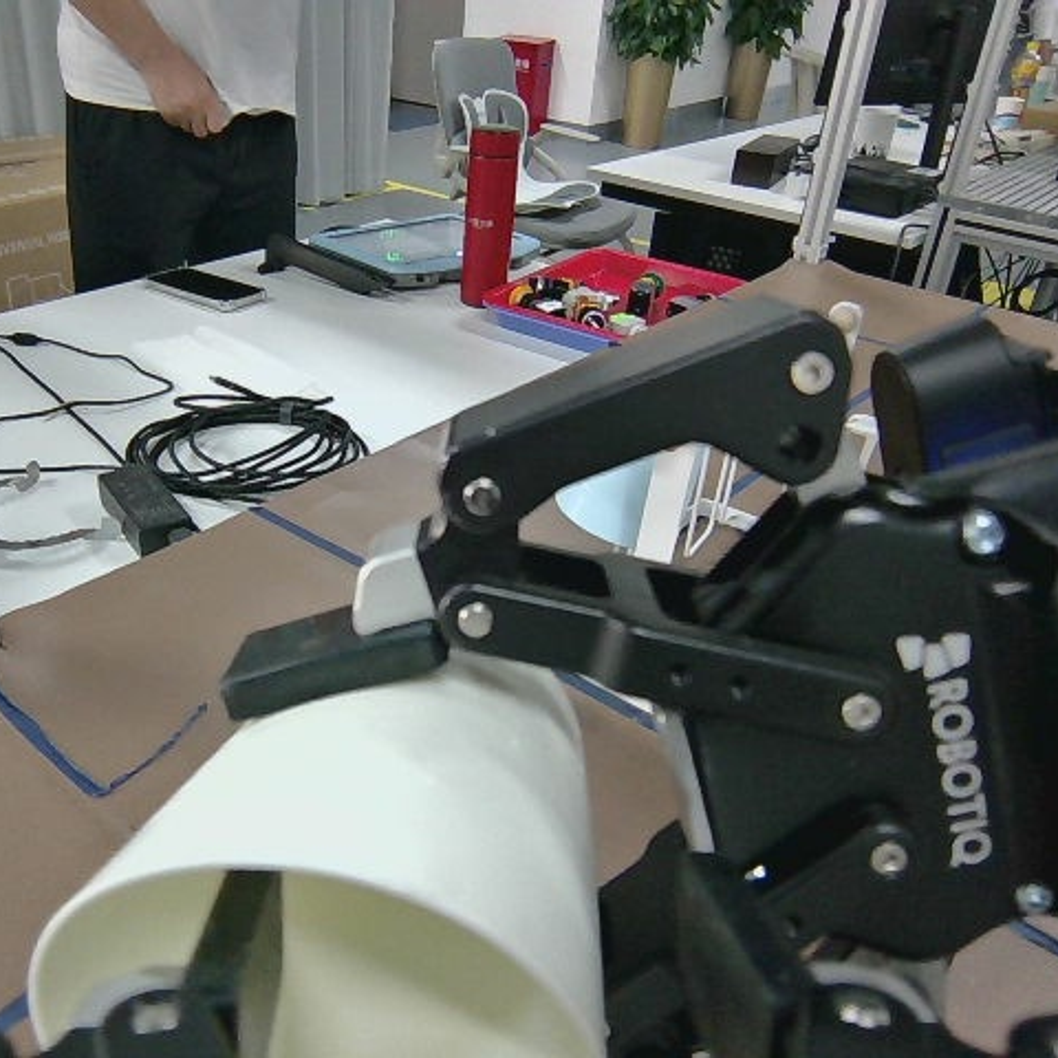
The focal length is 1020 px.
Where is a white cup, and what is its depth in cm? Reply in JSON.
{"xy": [417, 810], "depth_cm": 13.2}
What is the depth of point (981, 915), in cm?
16.6
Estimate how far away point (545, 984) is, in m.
0.123
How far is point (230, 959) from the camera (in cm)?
12.0
